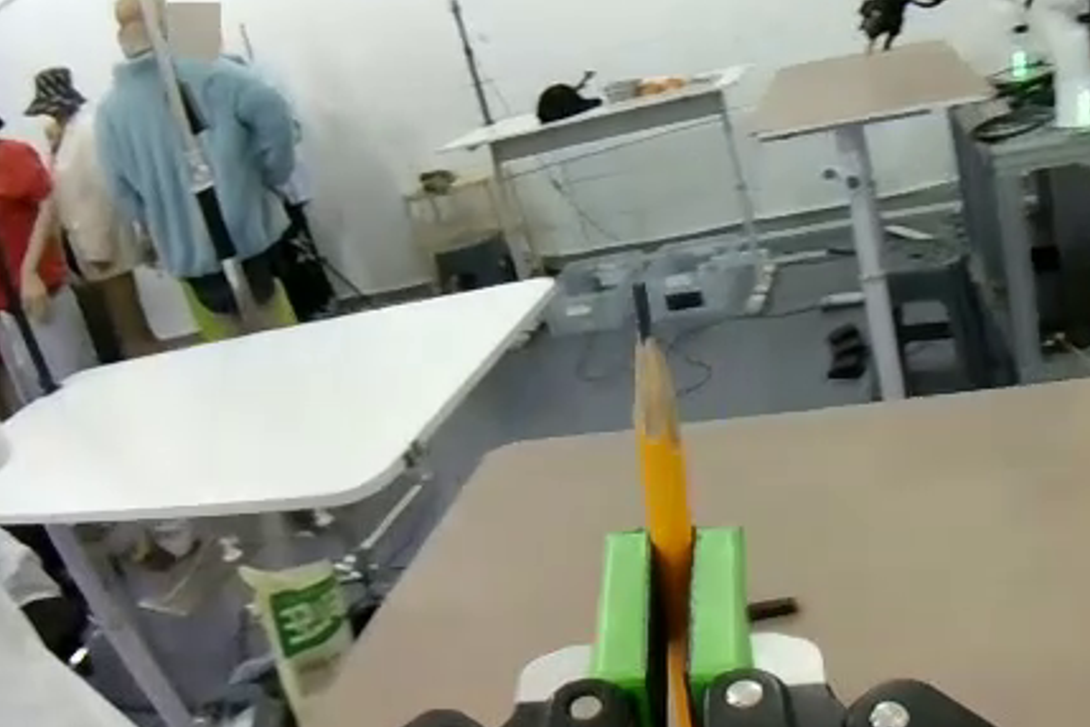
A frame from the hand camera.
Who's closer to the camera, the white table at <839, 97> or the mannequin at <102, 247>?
the white table

